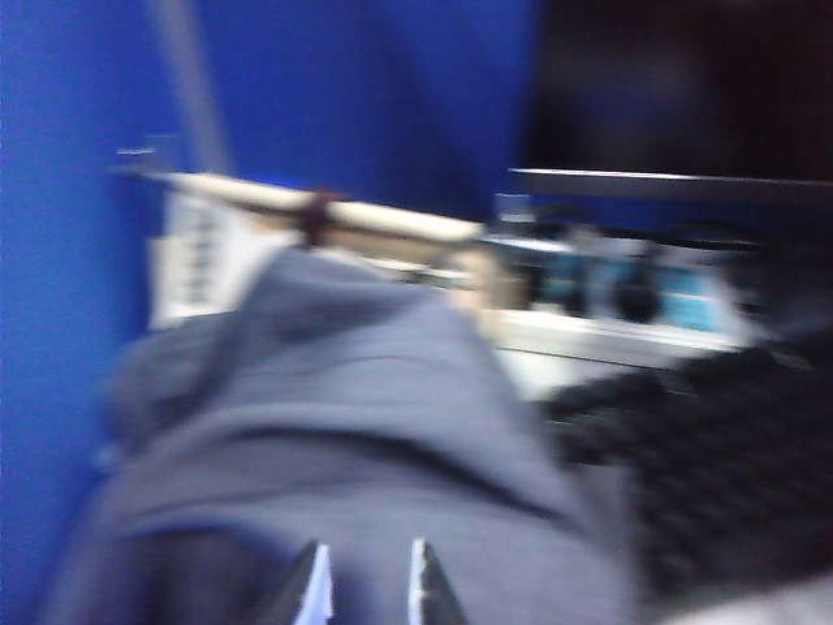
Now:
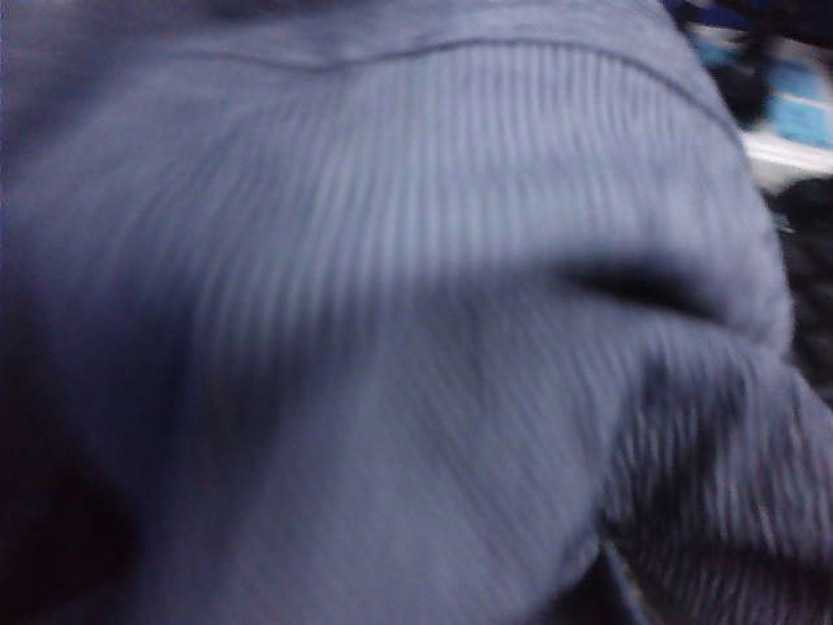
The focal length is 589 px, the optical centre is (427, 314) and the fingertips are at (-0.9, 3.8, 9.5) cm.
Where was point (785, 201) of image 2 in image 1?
[683, 373]
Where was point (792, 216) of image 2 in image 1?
[692, 382]
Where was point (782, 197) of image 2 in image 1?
[681, 370]
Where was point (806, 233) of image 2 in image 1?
[706, 391]
